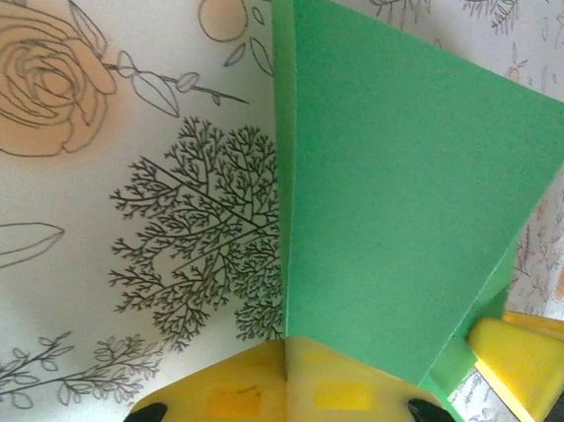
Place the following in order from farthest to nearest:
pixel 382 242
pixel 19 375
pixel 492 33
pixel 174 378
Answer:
pixel 492 33
pixel 382 242
pixel 174 378
pixel 19 375

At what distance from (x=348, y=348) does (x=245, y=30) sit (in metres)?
0.102

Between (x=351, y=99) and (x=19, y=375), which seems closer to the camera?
(x=19, y=375)

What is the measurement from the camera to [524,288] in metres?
0.252

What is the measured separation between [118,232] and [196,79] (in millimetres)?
38

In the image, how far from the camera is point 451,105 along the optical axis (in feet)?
0.373

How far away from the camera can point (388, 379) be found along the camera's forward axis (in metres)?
0.070

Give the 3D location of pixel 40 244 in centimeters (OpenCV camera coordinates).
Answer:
(-4.8, 0.7, 7.5)

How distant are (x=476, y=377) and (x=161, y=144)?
0.783ft

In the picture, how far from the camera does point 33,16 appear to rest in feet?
0.220

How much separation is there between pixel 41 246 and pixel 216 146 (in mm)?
43

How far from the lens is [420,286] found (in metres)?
0.129

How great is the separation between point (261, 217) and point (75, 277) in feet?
0.157

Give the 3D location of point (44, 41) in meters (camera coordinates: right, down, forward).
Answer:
(-0.043, -0.030, 0.069)

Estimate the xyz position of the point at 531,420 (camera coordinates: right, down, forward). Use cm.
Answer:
(9.9, 8.3, 14.9)

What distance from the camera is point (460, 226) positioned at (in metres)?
0.125

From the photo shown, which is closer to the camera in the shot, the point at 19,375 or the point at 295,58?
the point at 19,375

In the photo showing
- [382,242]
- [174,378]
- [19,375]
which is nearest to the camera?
[19,375]

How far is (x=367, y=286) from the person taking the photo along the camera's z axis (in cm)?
12.4

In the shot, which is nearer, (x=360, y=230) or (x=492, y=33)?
(x=360, y=230)

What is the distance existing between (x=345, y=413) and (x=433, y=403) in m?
0.015

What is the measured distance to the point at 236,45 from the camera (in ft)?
0.301

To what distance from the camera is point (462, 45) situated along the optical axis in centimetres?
14.8
